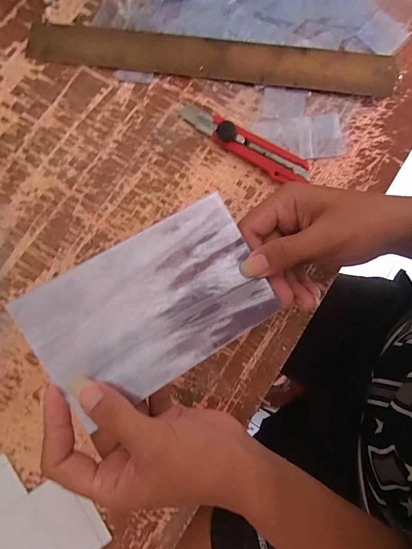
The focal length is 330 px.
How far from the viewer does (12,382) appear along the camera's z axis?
13.72 inches

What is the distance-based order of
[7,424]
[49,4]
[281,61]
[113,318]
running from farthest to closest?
[49,4] > [281,61] > [7,424] > [113,318]

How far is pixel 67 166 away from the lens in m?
0.409

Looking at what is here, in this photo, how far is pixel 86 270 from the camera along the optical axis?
248mm

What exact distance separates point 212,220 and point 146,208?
14.3cm

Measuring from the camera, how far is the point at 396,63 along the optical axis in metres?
0.374

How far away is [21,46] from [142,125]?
19.3 centimetres

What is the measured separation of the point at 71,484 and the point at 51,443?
2.9 cm

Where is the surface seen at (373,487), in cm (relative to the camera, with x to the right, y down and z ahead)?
(20.8, 26.4, 35.7)

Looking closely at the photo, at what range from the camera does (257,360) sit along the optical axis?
0.319 metres

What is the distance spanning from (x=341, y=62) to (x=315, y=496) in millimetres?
452

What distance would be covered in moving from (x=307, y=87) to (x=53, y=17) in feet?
1.104

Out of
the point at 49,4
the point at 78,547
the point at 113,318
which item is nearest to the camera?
the point at 113,318

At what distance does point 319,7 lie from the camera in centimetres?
41.1

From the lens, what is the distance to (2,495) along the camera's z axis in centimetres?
31.2

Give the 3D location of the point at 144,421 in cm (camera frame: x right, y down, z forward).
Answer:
(-3.9, 9.8, 21.6)

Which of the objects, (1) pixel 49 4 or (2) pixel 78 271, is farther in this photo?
(1) pixel 49 4

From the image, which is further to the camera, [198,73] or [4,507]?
[198,73]

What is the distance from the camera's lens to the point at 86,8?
470mm

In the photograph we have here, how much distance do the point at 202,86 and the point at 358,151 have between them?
198 millimetres

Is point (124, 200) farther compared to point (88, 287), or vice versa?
point (124, 200)

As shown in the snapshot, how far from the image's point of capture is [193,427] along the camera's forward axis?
22.6 cm

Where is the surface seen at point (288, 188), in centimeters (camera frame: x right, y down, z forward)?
(6.7, -6.6, 25.7)
